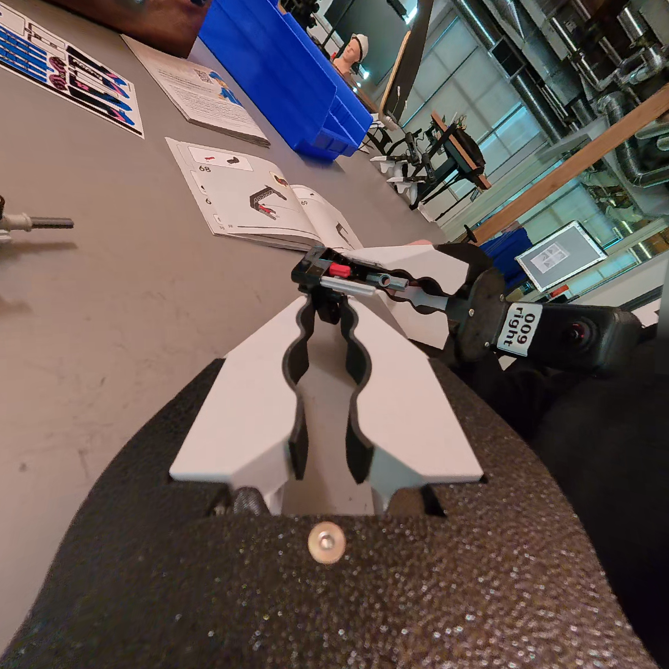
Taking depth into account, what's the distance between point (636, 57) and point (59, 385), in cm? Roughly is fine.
Estimated: 542 centimetres.

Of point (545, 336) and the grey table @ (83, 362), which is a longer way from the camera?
The more distant is point (545, 336).

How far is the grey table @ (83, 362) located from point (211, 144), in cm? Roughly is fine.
Estimated: 27 centimetres.

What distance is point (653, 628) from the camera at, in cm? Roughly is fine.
Somewhere near 17 centimetres.

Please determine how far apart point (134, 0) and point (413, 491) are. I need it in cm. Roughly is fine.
About 44 centimetres, straight-line.

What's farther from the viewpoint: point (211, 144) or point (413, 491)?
Point (211, 144) is the more distant one.

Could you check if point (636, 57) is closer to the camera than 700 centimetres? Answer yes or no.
Yes.

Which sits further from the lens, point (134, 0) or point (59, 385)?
Point (134, 0) is the more distant one.

